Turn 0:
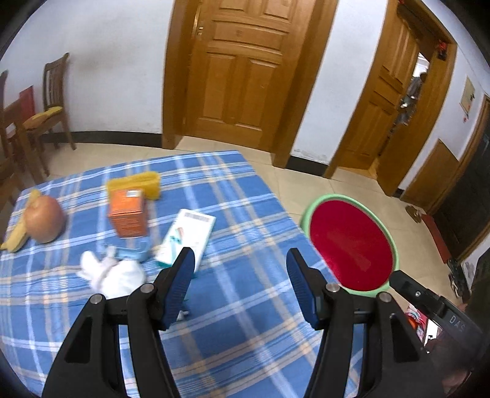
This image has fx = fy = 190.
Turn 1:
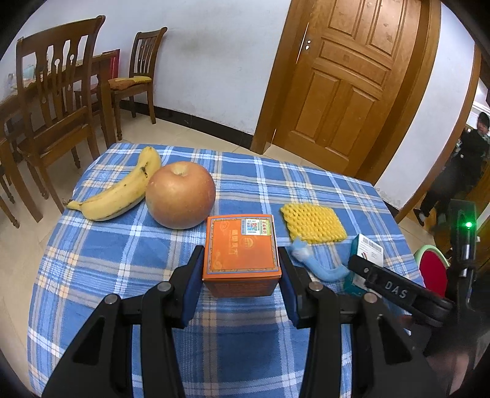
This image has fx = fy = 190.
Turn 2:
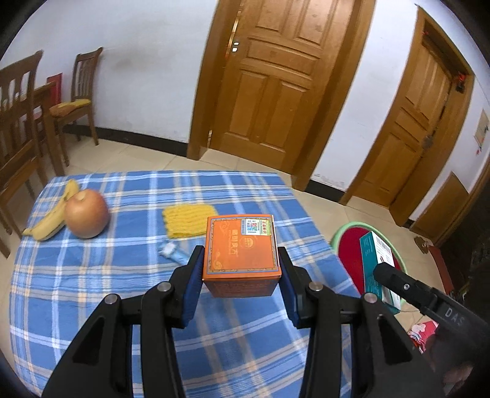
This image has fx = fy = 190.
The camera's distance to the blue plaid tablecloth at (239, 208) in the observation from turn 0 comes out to 30 centimetres.
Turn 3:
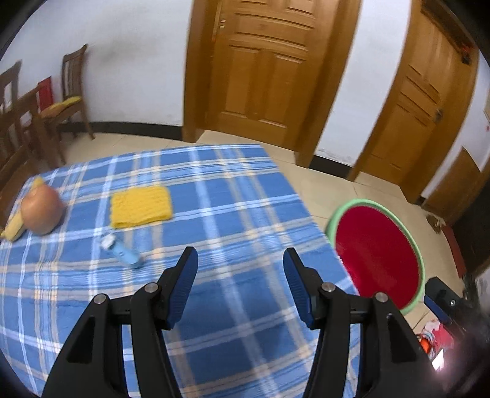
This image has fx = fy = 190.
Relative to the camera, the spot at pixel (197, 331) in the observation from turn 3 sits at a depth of 14 centimetres.
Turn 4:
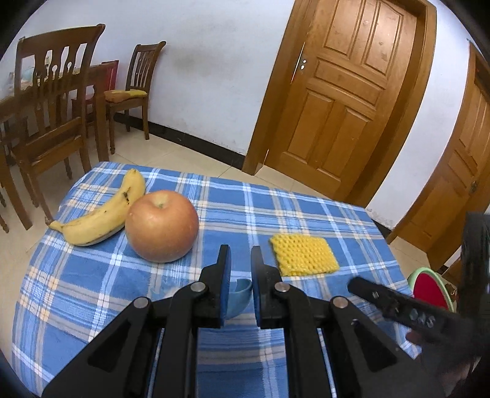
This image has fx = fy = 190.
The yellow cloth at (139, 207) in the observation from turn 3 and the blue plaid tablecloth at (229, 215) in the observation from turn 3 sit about 12 centimetres from each other.
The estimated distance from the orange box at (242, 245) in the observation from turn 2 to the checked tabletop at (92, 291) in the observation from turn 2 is 21 centimetres.
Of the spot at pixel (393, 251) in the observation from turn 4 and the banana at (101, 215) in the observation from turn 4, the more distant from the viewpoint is the spot at pixel (393, 251) in the observation from turn 4.
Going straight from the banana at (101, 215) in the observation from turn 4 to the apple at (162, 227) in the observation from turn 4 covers 8 centimetres.
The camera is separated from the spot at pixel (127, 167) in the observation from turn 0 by 32 centimetres.
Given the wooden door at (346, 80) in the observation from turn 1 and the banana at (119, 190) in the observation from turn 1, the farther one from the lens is the wooden door.
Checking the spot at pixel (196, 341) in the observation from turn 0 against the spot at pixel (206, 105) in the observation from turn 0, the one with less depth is the spot at pixel (196, 341) in the observation from turn 0.
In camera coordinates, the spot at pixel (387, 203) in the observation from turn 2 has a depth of 168 centimetres.
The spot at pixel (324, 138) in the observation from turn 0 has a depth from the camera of 126 centimetres.
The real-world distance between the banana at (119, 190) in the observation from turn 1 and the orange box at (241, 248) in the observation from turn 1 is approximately 15 centimetres.
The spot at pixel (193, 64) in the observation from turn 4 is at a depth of 111 centimetres.
